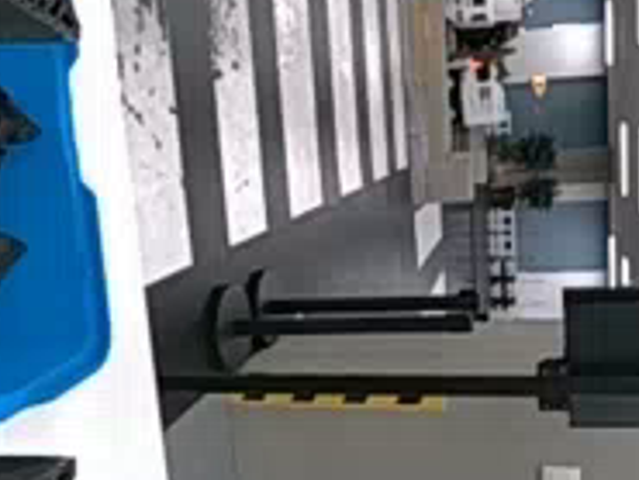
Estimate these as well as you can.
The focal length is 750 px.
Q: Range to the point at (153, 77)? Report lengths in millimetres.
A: 2286
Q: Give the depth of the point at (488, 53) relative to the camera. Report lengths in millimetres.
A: 9786
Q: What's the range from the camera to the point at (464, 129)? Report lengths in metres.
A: 9.196
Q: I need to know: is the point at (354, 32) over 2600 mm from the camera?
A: Yes
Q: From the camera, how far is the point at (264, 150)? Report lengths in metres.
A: 3.172
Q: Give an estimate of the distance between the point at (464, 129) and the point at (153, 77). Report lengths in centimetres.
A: 733.5
